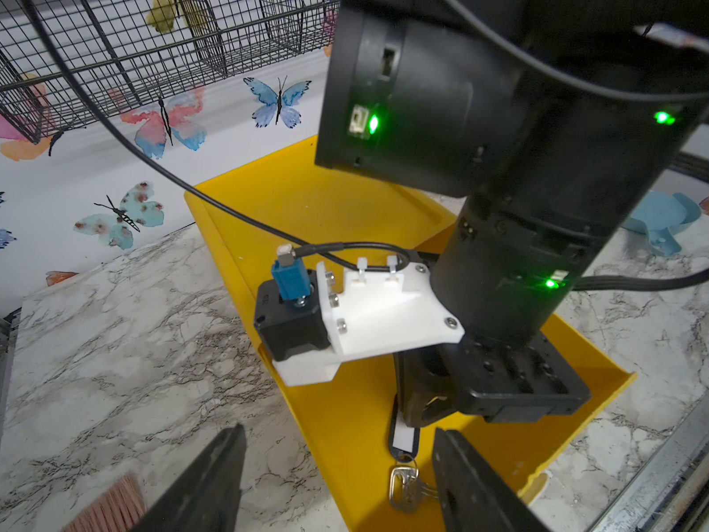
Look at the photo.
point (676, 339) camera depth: 414 millimeters.
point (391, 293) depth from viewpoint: 134 millimeters.
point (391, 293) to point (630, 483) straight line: 380 millimeters.
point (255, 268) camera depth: 224 millimeters.
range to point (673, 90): 77 millimeters.
